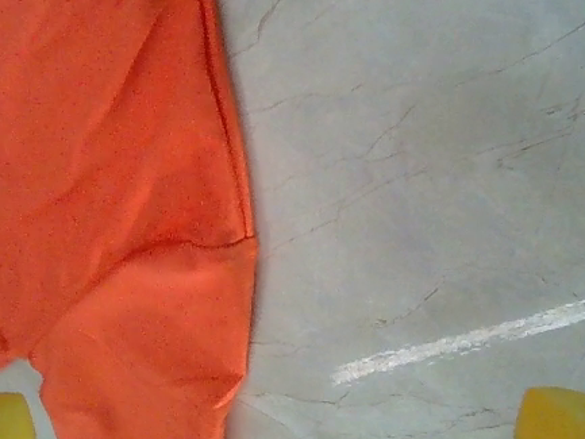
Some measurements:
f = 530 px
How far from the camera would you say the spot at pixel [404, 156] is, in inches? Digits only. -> 6.3
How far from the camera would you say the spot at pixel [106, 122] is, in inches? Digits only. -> 8.1
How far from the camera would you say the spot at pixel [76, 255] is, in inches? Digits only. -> 9.4
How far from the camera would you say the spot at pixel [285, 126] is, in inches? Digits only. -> 6.9
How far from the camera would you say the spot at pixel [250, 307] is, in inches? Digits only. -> 8.1
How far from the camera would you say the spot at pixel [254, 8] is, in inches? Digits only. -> 6.5
